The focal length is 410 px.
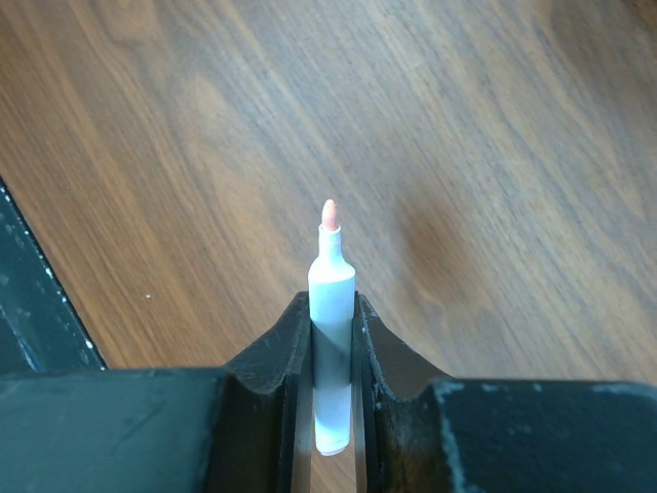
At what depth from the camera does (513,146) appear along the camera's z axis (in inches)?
8.67

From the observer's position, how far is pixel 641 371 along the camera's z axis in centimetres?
22.0

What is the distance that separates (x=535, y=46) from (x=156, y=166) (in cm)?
24.6

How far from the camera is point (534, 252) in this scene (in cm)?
22.6

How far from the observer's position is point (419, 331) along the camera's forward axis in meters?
0.250

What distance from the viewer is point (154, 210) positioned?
0.287 meters

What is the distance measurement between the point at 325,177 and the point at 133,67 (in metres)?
0.157

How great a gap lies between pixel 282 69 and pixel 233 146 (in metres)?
0.058

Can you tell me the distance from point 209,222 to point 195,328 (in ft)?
0.259

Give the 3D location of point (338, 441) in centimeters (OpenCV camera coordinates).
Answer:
(0.1, 6.7, 14.3)

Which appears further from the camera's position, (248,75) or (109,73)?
(109,73)

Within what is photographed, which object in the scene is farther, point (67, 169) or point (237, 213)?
point (67, 169)

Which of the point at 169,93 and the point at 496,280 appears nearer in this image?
the point at 496,280

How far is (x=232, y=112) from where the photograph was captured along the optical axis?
0.854ft

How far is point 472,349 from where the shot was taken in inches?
9.56

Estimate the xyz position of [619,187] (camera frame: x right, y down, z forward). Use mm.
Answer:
(149, -34, 210)

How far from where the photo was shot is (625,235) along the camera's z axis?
0.212 meters
